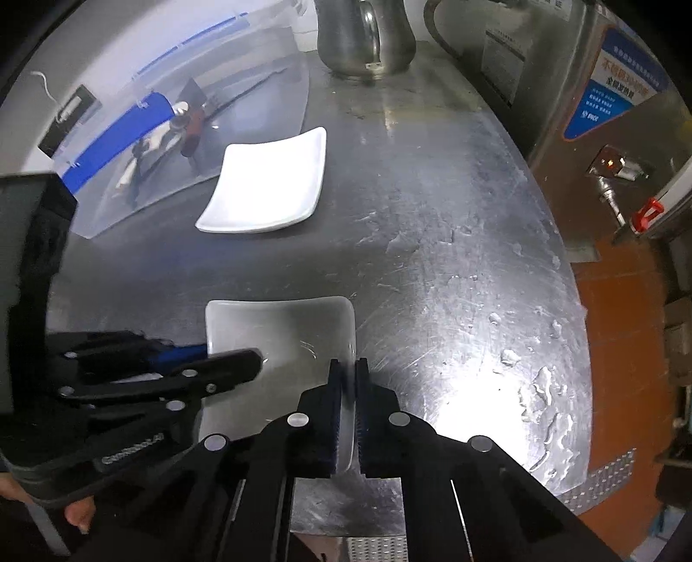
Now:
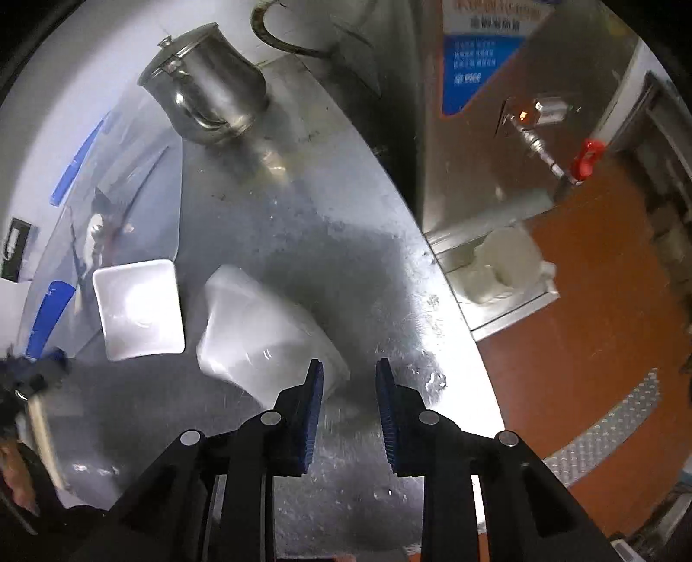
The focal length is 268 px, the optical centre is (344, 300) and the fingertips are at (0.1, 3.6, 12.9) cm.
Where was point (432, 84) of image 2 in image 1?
[567, 108]
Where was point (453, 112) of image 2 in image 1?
[569, 137]
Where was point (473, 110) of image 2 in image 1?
[582, 142]
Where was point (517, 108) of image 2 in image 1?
[609, 155]
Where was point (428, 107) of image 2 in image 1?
[555, 125]
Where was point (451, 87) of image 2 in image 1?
[577, 117]
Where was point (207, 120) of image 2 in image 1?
[377, 48]
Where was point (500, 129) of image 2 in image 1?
[591, 167]
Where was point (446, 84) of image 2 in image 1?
[576, 113]
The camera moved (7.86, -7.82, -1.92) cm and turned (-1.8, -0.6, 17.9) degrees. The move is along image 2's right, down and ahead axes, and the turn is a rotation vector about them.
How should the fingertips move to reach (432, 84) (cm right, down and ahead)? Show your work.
Same point in image 1: (567, 108)
Lens distortion: too large to triangulate
Estimated depth ≈ 14.1 cm
Right of the camera ≈ 6.5 cm
Down from the camera ≈ -16.0 cm
Offset = (right, down, depth) - fingertips = (6.5, -16.0, 14.1) - (0.1, 3.6, 12.9) = (6.4, -19.6, 1.2) cm
If I closed now, would that point be between the fingertips? no
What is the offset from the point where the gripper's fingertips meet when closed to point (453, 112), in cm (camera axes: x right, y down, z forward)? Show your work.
Same point in image 1: (569, 137)
Lens distortion: too large to triangulate
Estimated depth ≈ 17.1 cm
Right of the camera ≈ 9.2 cm
Down from the camera ≈ -16.0 cm
Offset = (right, down, depth) - fingertips = (9.2, -16.0, 17.1) - (0.1, 3.6, 12.9) = (9.1, -19.6, 4.2) cm
If I closed now, would that point be between the fingertips? no
